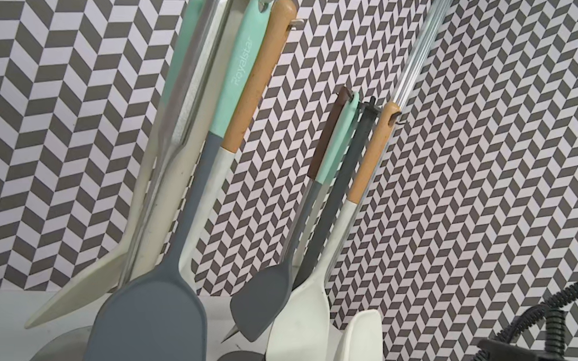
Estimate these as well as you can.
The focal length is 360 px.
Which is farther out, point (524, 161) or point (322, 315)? point (524, 161)
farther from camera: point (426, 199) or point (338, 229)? point (426, 199)
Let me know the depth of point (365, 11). around 77.6 centimetres
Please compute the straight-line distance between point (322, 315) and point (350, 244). around 42.9 centimetres
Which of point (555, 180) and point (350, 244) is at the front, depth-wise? point (555, 180)
